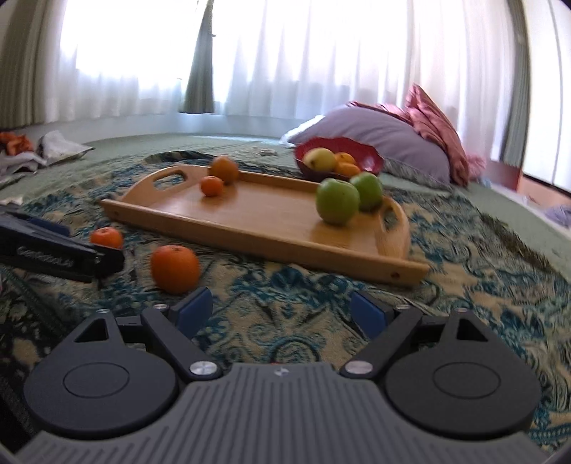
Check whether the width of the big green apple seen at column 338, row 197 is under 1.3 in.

no

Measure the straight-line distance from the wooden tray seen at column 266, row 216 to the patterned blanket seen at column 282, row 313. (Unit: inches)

6.8

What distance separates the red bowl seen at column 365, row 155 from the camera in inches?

25.0

